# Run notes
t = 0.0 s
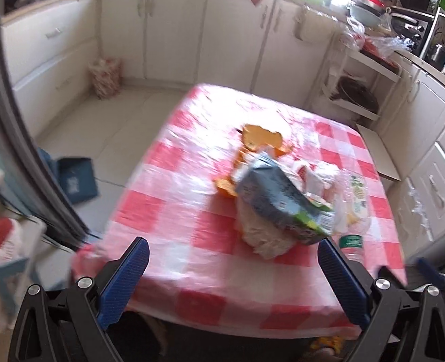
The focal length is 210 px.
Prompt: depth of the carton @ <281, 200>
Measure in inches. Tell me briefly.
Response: It's 8.8 in away.

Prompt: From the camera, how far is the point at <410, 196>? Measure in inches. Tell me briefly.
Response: Around 24.5 in.

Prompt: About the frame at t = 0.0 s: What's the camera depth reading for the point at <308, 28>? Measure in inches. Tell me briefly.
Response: Around 30.4 in.

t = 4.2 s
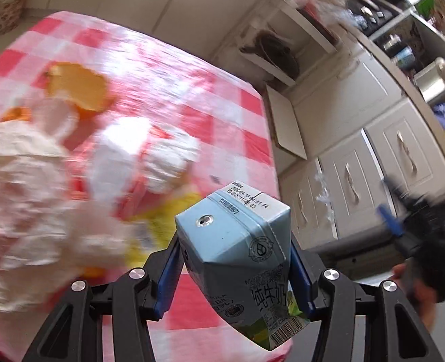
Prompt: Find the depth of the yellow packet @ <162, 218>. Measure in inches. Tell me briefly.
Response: 7.8 in.

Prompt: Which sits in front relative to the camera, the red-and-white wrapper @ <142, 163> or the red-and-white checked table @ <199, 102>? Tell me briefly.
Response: Going with the red-and-white wrapper.

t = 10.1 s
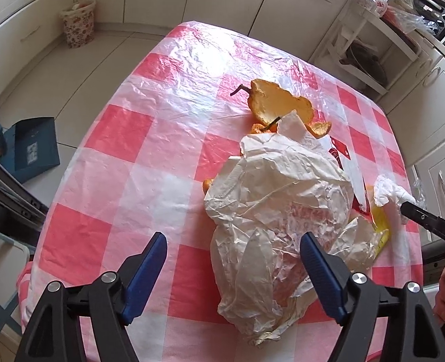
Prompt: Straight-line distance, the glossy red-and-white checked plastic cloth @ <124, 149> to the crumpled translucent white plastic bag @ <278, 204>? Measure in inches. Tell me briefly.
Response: Approximately 5.4 in.

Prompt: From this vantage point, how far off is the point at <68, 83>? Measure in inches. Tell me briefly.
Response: Looks like 27.1 in.

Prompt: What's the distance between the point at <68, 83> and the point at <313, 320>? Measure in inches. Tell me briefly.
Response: About 43.8 in apart.

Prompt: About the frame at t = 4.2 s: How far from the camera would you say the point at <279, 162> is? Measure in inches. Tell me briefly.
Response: Roughly 32.4 in.

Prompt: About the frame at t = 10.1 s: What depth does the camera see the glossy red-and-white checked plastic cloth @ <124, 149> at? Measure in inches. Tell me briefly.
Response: I'd say 6.8 in.

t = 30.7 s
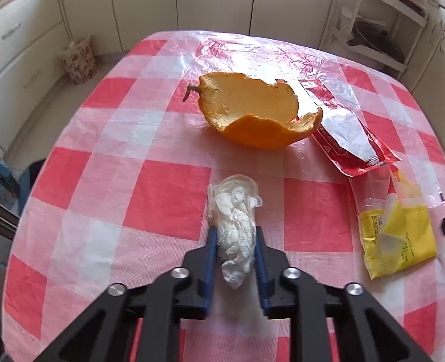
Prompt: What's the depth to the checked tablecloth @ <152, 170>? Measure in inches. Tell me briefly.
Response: It's about 6.0 in away.

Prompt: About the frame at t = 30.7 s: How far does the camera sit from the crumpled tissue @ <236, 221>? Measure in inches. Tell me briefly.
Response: 4.7 in, roughly.

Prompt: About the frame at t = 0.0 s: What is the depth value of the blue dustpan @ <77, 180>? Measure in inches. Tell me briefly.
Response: It's roughly 29.9 in from the lens.

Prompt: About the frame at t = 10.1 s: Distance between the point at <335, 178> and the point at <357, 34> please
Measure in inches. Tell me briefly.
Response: About 35.4 in.

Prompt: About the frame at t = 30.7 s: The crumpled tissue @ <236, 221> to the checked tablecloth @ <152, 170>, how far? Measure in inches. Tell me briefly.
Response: Around 3.0 in, point to point.

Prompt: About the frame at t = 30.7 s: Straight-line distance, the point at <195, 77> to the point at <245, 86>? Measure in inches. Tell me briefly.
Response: 3.0 in

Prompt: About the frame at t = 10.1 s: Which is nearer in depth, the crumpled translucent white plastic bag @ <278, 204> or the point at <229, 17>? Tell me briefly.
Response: The nearer one is the crumpled translucent white plastic bag @ <278, 204>.

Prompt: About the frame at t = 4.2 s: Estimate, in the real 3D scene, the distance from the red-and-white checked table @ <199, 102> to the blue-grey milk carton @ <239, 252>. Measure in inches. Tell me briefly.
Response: Around 11.1 in.

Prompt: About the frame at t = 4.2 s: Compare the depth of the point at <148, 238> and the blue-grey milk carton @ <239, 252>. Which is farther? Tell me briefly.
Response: Probably the point at <148, 238>.

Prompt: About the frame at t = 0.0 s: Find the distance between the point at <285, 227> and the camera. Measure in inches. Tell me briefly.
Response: 9.2 in or so.

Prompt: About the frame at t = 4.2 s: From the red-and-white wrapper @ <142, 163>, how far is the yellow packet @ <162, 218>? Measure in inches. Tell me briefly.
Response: Just about 2.2 in.

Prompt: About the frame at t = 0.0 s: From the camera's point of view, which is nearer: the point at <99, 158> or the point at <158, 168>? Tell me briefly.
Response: The point at <158, 168>, by the look of it.

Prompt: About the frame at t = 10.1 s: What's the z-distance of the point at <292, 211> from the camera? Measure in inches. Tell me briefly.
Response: Approximately 4.8 in.

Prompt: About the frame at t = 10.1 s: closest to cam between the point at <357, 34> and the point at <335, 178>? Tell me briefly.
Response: I'd say the point at <335, 178>.

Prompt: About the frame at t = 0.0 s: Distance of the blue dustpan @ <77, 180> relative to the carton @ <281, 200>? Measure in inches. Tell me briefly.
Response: 34.7 in or so.

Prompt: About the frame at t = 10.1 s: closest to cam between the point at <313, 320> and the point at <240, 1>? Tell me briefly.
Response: The point at <313, 320> is closer to the camera.

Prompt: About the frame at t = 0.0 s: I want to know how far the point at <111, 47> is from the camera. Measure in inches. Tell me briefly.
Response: It's 42.1 in away.

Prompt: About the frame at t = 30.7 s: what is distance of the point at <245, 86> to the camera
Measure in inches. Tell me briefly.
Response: It's about 6.6 in away.

